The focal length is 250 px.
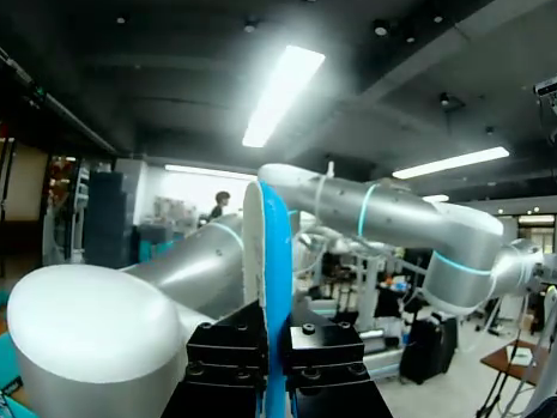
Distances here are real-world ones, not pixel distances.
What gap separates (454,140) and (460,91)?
927 millimetres

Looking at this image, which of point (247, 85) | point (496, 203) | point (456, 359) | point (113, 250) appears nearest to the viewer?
point (113, 250)

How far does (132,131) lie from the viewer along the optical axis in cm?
464.6

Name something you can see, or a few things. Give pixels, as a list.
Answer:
- blue insole (274, 266)

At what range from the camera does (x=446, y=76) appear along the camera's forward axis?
7.165ft

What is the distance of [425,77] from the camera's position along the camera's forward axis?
234.4cm

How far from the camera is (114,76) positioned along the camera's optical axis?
2.845 m

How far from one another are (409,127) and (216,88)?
2.868 meters

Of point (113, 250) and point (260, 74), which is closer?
point (113, 250)

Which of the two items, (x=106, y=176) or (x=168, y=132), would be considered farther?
(x=168, y=132)

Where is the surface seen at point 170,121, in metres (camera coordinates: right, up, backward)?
(-2.058, 1.682, -4.333)

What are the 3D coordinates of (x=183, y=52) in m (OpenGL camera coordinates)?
(-1.036, 1.730, -2.252)

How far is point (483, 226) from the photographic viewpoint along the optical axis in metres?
0.314

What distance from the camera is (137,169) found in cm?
496.7

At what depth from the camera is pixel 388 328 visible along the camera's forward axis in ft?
6.737

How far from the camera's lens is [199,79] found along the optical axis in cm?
299.6

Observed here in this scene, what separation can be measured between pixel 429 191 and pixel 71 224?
7451 millimetres

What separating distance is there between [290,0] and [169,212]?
14.956 ft
